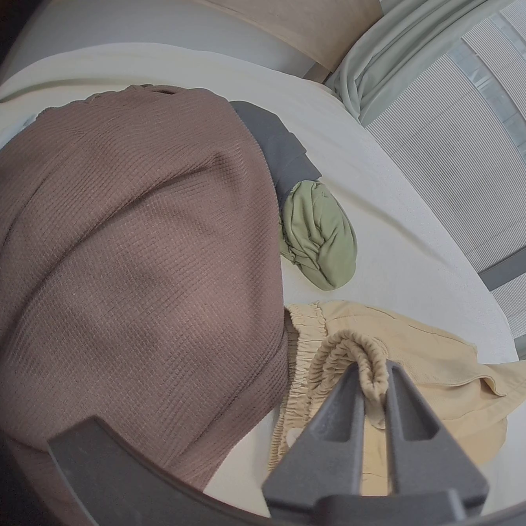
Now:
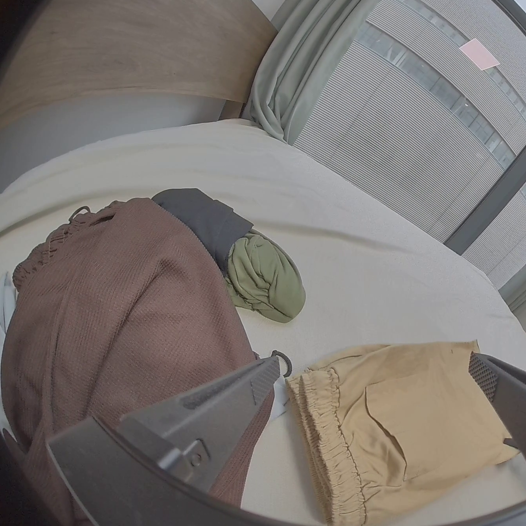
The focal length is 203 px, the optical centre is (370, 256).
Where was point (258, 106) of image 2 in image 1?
[344, 79]
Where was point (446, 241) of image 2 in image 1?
[480, 272]
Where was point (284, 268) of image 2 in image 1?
[344, 230]
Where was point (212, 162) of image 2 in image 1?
[291, 108]
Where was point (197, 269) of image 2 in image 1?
[254, 186]
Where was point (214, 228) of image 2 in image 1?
[284, 158]
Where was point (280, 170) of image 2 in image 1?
[352, 143]
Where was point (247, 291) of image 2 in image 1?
[297, 238]
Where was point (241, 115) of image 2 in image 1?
[324, 82]
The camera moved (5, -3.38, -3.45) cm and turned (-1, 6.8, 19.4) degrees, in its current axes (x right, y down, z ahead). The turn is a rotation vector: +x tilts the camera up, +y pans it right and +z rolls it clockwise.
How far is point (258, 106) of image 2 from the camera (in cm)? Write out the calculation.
Match in image 1: (344, 79)
Lens distortion: too large to triangulate
Depth ≈ 72.1 cm
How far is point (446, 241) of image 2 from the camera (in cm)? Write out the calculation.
Match in image 1: (480, 272)
Lens distortion: too large to triangulate
Depth ≈ 153.8 cm
